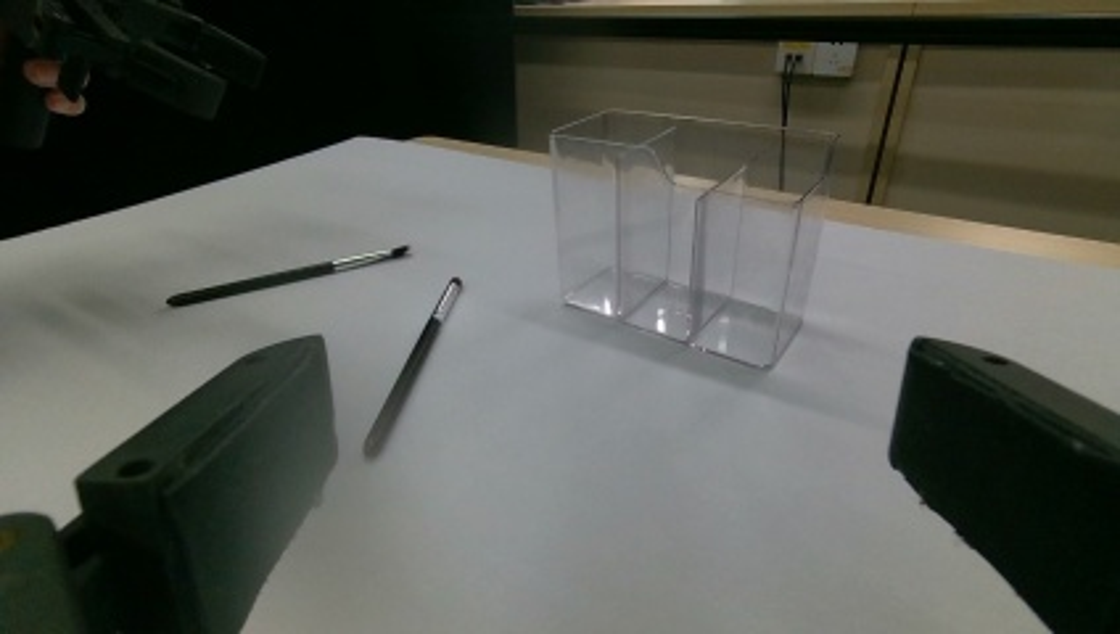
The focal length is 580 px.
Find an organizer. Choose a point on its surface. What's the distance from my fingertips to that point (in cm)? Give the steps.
Where the fingertips would meet: pixel (604, 349), depth ~ 11.2 cm
Organizer: pixel (690, 194), depth ~ 25.6 cm
Ahead = object depth - fingertip depth = 25.6 - 11.2 = 14.4 cm
Right of the fingertips ~ 5.0 cm
Down from the fingertips ~ -6.1 cm
Total distance = sqrt(ahead**2 + right**2 + down**2) = sqrt(14.4**2 + 5.0**2 + (-6.1)**2) = 16.4 cm
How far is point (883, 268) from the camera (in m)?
0.36
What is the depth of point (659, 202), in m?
0.27
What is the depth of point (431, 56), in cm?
117.8
